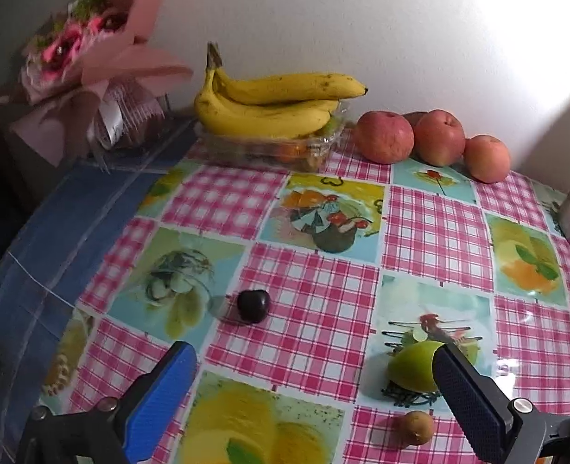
Point (425, 277) is how far from the camera?
a: 137 mm
b: 45 mm
c: 238 mm
d: 79 mm
c
I'd like the distance from the camera to point (107, 147).
a: 519 mm
b: 311 mm
c: 111 mm
d: 186 mm
b
I'm trying to tell which is farther from the camera, point (337, 446) or point (182, 354).
a: point (182, 354)
b: point (337, 446)
b
